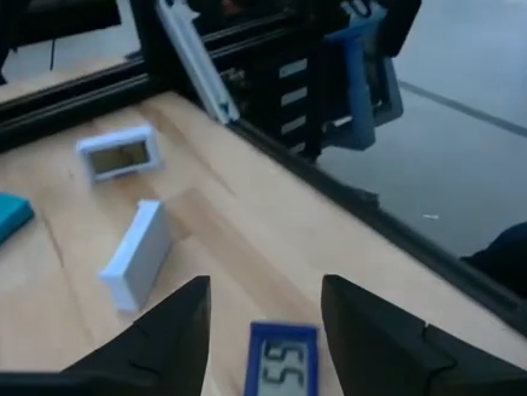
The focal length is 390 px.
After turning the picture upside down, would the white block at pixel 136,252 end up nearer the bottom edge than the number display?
yes
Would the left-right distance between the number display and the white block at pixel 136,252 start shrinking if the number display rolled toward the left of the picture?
yes
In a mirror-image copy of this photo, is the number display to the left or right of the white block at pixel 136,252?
left
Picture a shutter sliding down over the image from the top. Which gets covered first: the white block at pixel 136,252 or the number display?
the white block
